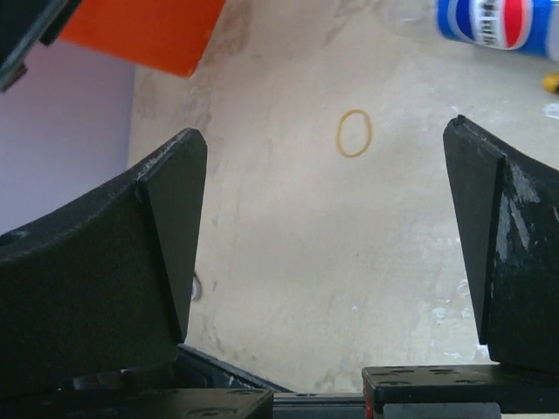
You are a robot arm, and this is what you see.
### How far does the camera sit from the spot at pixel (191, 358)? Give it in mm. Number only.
499

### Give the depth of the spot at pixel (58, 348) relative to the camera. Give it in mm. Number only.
70

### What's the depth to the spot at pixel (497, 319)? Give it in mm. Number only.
90

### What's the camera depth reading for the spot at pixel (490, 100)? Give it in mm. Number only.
290

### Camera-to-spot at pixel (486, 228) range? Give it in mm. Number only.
91

